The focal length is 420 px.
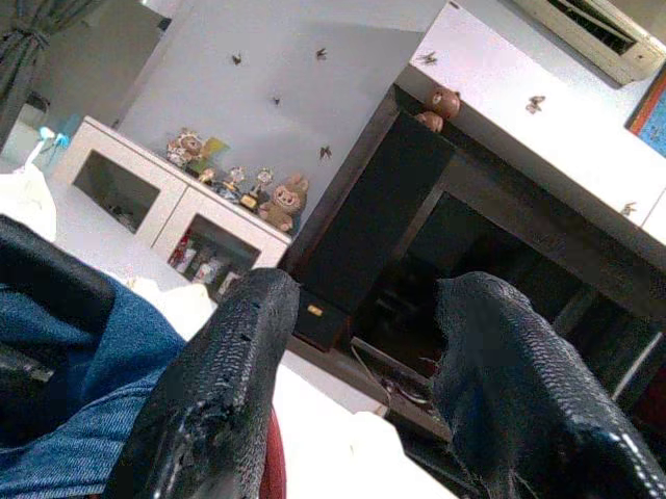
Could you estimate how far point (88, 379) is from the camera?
17.1cm

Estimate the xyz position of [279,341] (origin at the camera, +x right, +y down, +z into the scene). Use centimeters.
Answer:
(-1.1, 2.0, 8.5)

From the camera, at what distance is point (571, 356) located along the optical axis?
65mm

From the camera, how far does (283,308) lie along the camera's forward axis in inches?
3.55

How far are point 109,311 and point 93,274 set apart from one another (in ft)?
0.056

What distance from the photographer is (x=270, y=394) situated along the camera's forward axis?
0.255 feet

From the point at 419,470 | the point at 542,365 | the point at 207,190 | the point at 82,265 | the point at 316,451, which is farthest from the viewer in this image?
the point at 207,190

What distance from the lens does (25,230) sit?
0.550 ft

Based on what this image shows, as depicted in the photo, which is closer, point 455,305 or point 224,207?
point 455,305

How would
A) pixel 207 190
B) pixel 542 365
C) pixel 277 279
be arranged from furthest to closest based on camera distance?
1. pixel 207 190
2. pixel 277 279
3. pixel 542 365

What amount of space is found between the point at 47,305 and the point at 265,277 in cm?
13.2

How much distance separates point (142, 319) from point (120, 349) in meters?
0.015

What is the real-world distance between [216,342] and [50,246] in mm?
144

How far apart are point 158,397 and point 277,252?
1268 mm

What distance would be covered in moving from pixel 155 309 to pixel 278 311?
12.7 cm

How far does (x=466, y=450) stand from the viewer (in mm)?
77

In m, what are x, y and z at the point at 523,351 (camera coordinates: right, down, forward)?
(0.030, 0.017, 0.066)

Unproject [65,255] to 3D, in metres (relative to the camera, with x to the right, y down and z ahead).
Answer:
(-0.112, 0.004, 0.174)

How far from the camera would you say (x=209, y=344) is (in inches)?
2.59

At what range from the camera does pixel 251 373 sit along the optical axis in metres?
0.063

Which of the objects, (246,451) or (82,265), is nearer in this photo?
(246,451)

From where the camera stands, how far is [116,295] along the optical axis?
0.586 ft

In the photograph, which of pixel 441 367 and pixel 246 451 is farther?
pixel 441 367
